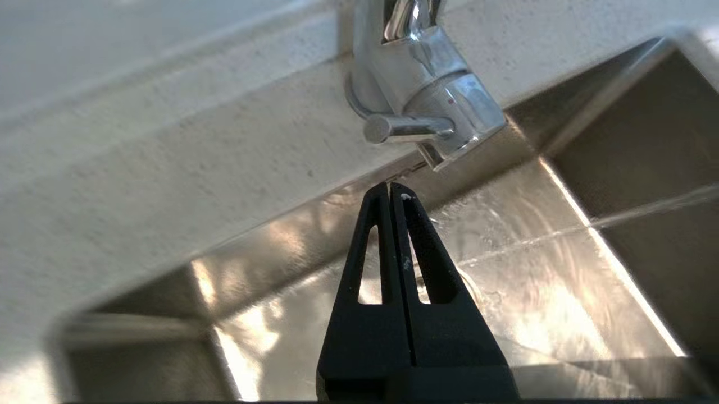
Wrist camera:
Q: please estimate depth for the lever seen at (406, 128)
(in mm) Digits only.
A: 147
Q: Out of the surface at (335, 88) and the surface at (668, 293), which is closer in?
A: surface at (335, 88)
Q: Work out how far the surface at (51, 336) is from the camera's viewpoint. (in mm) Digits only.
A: 202
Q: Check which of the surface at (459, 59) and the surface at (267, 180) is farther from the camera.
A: surface at (267, 180)
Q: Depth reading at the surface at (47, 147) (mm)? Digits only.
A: 213
